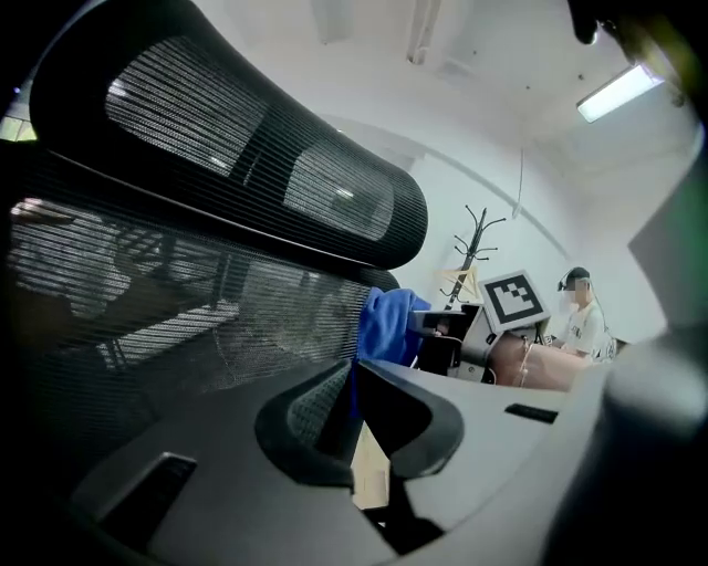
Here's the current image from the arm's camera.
Input: How far from the camera would you say point (460, 279) is? A rough figure will do.
Output: 104 centimetres
Input: Point (413, 282) closer than 300 centimetres to the lens?
Output: yes
Input: I want to know how far point (289, 128) is from the camera. A rough figure will do.
Output: 11 centimetres
